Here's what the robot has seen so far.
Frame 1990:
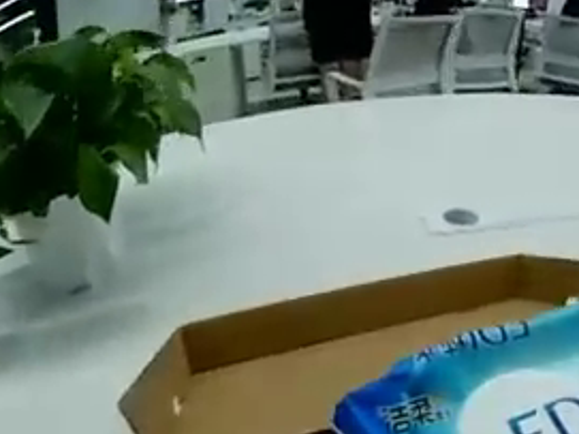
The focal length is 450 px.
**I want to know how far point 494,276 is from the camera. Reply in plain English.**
Looking through the camera, point 494,276 is about 35.4 centimeters away.

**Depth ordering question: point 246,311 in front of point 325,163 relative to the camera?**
Yes.

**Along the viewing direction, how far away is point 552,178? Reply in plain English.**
The range from the camera to point 552,178 is 58.2 centimeters.

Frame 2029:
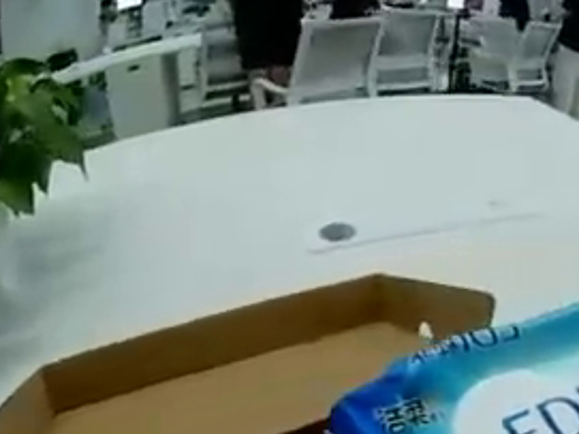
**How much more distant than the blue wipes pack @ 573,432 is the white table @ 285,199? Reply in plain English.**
The range offset of the white table @ 285,199 beyond the blue wipes pack @ 573,432 is 50.5 centimeters.

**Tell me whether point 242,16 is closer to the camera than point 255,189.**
No.

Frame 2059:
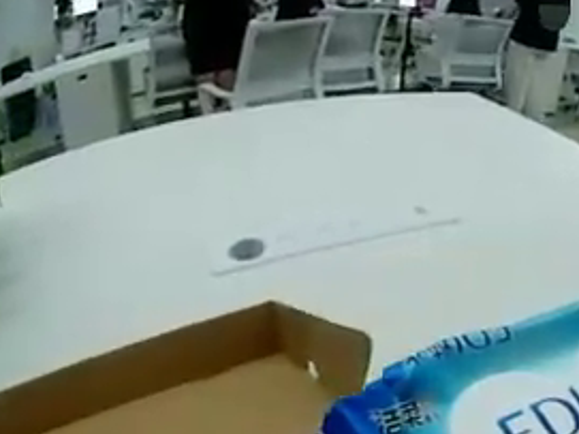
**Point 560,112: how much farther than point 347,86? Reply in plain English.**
Point 560,112 is farther from the camera than point 347,86 by 122.7 centimeters.

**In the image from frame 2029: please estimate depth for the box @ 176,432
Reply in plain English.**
The box @ 176,432 appears at a camera distance of 23.1 centimeters.

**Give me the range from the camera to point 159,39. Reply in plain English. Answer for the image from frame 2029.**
The camera sees point 159,39 at a depth of 509.8 centimeters.

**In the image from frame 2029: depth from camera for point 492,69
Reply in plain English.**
From where the picture was taken, point 492,69 is about 292.7 centimeters away.

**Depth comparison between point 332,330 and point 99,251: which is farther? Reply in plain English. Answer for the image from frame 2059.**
Of point 332,330 and point 99,251, the one farther from the camera is point 99,251.

